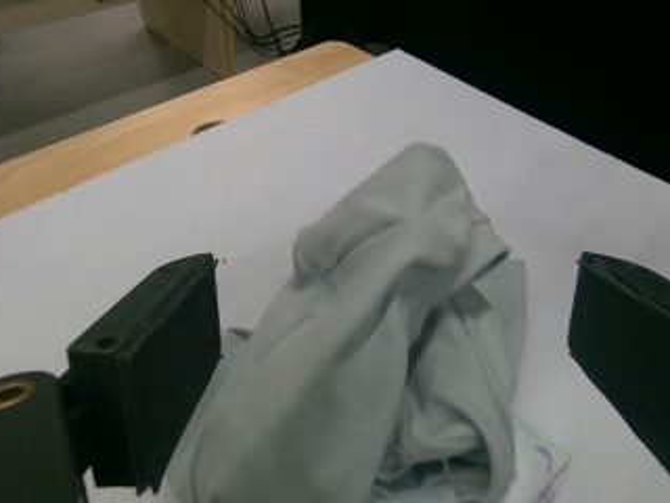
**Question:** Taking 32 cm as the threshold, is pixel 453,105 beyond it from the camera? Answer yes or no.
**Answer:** Yes.

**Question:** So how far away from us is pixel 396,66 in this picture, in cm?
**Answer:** 52 cm.

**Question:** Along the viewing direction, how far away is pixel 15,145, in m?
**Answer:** 1.30 m.

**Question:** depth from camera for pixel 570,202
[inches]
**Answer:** 15 in.

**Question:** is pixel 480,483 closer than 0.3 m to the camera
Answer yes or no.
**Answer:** Yes.

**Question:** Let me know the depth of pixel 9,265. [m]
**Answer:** 0.31 m.

